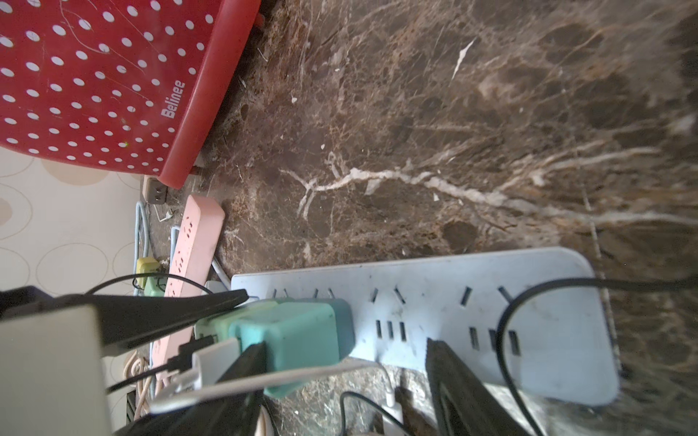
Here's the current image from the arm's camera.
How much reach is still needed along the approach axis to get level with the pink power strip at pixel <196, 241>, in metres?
0.158 metres

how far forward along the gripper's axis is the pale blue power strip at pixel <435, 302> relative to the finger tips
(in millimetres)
13 millimetres

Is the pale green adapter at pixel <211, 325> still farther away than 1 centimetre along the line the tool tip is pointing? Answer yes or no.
Yes

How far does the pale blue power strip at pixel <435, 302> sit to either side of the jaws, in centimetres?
Right: 3.6 centimetres

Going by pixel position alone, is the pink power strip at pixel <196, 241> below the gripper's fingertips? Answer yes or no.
No

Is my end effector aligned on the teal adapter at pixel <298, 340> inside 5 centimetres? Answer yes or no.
Yes

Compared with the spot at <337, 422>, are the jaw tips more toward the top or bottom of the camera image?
Top

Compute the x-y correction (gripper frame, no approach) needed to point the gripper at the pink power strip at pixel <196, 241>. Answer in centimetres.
Left: 16.4 centimetres, down: 5.2 centimetres

